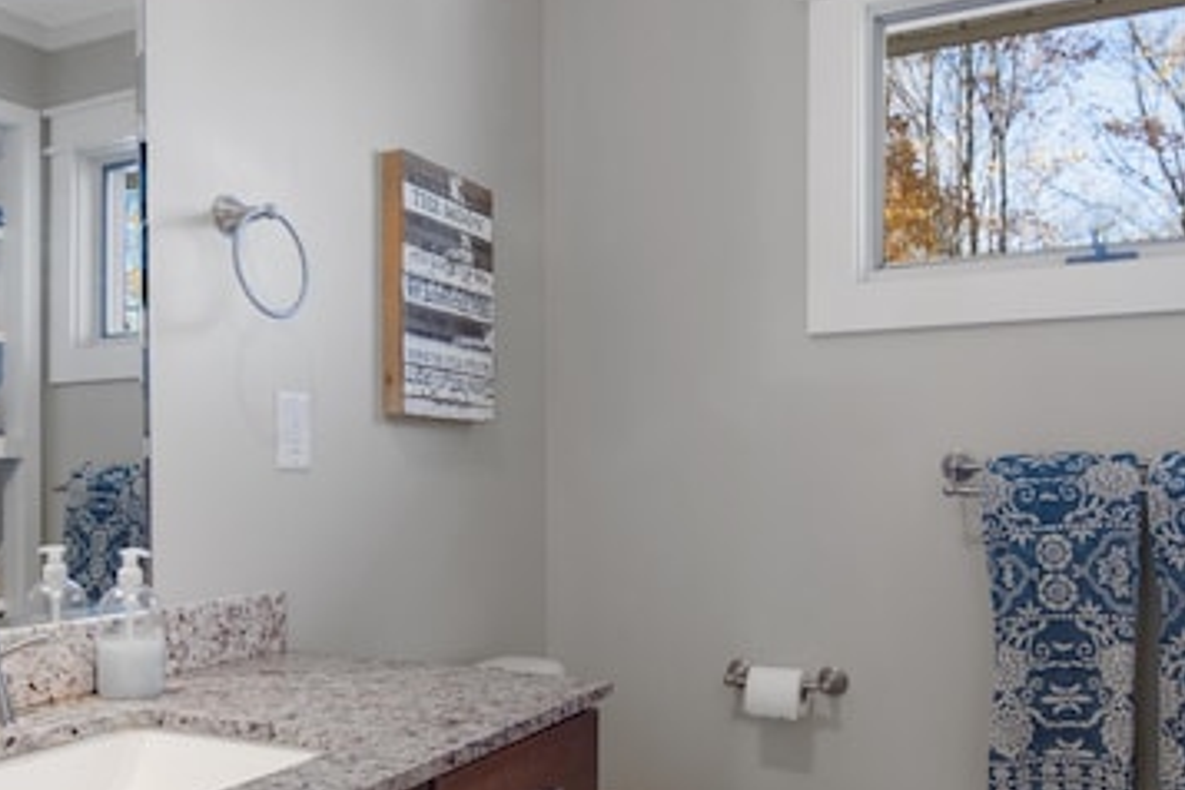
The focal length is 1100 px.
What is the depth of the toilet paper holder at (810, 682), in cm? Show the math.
Edge pixels: (723, 673), (850, 684)
Real size ≈ 26.2 cm
Apparent size = sqrt((850 - 723)^2 + (684 - 673)^2) = 127 px
Distance = focal length * real size / apparent size = 1100 * 26.2 / 127 = 226.9 cm
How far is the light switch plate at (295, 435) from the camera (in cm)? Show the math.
Edge pixels: (293, 390), (293, 470)
Real size ≈ 12.9 cm
Apparent size = 470 - 390 = 80 px
Distance = focal length * real size / apparent size = 1100 * 12.9 / 80 = 177.4 cm
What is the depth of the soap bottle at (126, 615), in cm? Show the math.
Edge pixels: (131, 547), (130, 700)
Real size ≈ 19.6 cm
Apparent size = sqrt((131 - 130)^2 + (700 - 547)^2) = 153 px
Distance = focal length * real size / apparent size = 1100 * 19.6 / 153 = 140.9 cm
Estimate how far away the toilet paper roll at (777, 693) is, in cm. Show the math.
Edge pixels: (740, 695), (804, 695)
Real size ≈ 12.9 cm
Apparent size = 804 - 740 = 64 px
Distance = focal length * real size / apparent size = 1100 * 12.9 / 64 = 221.7 cm
